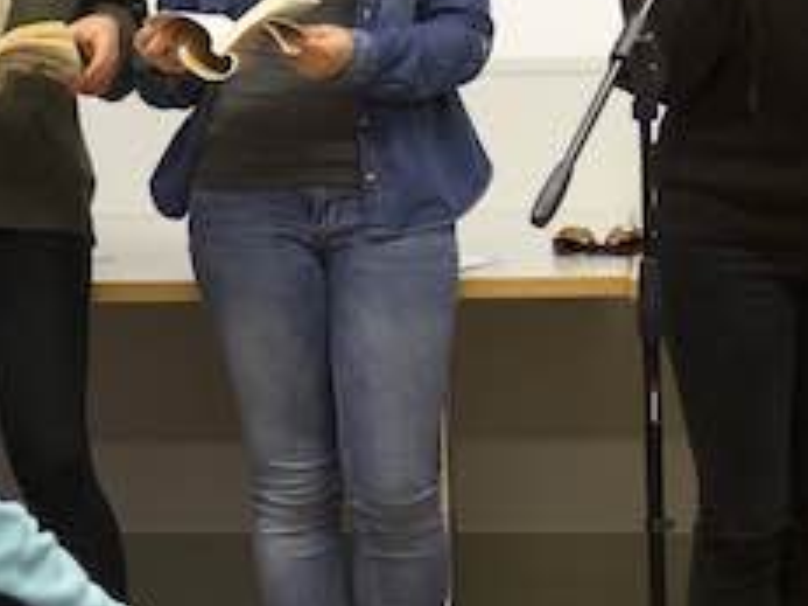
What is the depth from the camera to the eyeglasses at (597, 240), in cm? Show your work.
Edges: (551, 240), (643, 240)
Real size across the line of sight ≈ 14.1 cm
Size in pixels = 643 - 551 = 92 px
Focal length ≈ 2730 px
Depth = focal length * real size / size in pixels = 2730 * 14.1 / 92 = 418.4 cm
